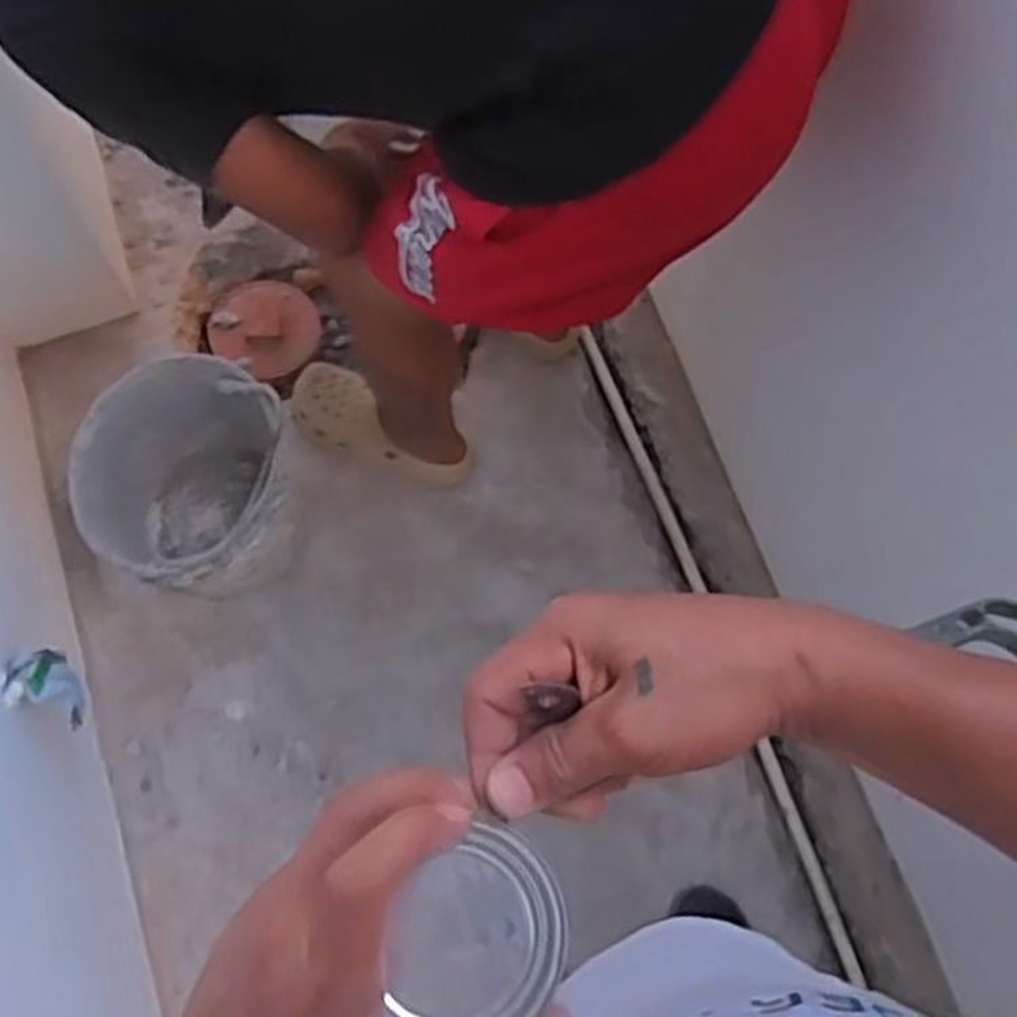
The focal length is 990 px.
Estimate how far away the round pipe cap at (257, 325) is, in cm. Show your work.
Edges: (207, 331), (322, 331)
Actual size ≈ 18.5 cm
Apparent size = 322 - 207 = 115 px
Depth = focal length * actual size / apparent size = 990 * 18.5 / 115 = 159.3 cm
